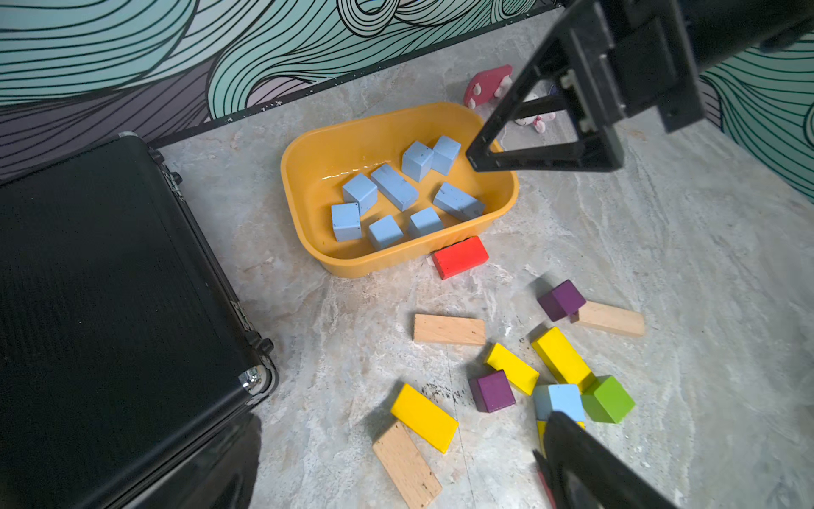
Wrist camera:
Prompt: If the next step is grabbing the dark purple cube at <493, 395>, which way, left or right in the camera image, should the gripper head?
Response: Right.

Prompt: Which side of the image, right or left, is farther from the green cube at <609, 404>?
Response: Left.

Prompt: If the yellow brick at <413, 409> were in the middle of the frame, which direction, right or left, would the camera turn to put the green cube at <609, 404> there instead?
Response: Right.

